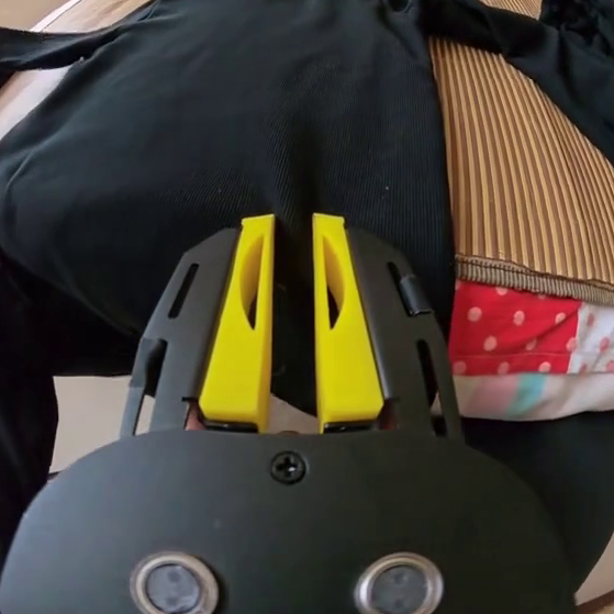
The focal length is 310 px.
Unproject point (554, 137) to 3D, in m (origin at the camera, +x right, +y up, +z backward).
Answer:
(0.237, 0.139, -0.205)

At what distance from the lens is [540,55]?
0.720 ft

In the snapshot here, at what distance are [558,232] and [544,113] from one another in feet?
0.477

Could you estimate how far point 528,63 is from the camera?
0.755 ft

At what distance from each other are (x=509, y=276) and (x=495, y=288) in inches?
0.52

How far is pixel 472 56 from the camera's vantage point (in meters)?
0.247

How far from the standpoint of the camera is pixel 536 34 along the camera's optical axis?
21.0cm

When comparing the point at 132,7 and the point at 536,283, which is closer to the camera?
the point at 536,283

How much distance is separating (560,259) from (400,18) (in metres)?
0.321

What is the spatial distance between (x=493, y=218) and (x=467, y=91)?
150 mm

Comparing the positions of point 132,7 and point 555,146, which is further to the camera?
point 132,7

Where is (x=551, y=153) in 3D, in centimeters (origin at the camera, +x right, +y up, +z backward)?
(22.2, 11.9, -20.1)

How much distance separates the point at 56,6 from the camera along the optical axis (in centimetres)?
74.8

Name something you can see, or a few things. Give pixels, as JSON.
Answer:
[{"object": "black long sleeve", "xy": [244, 99]}]

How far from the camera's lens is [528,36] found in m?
0.217

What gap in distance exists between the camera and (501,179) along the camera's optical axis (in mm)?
200

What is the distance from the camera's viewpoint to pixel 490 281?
18.5 cm
